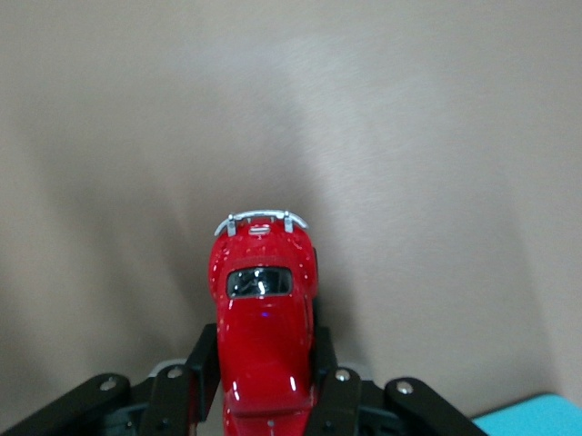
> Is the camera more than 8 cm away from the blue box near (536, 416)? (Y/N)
Y.
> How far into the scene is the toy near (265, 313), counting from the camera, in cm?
About 12.8 cm.
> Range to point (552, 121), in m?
Roughly 0.167 m.
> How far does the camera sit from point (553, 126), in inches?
Point (553, 126) sits about 6.6 in away.
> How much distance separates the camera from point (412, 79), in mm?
Close to 163 mm.
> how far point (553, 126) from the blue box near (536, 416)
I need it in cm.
Roughly 13.9 cm in a straight line.
